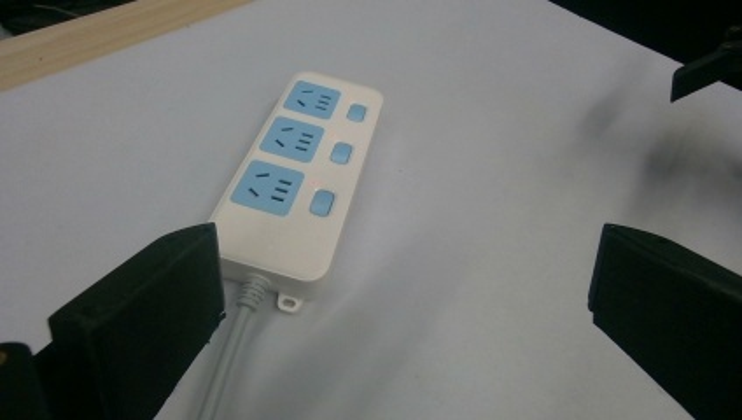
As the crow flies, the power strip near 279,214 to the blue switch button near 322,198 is 1.1 in.
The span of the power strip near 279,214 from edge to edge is 2.7 in.
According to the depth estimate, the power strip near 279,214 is 8.5 in from the camera.
